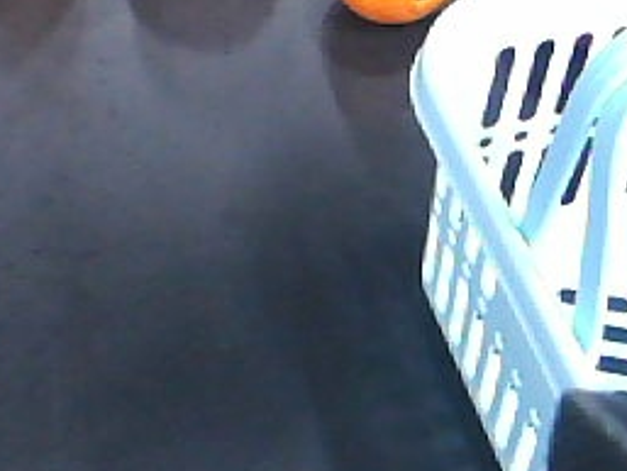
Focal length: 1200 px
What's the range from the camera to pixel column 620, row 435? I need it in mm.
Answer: Estimated at 109 mm.
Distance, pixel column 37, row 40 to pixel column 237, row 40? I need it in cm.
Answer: Straight line: 10.8 cm.
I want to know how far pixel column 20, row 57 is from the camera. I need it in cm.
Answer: Roughly 62.7 cm from the viewpoint.
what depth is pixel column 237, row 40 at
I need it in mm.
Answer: 648 mm.
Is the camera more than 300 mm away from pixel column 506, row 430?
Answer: yes
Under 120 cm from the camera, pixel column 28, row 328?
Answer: yes
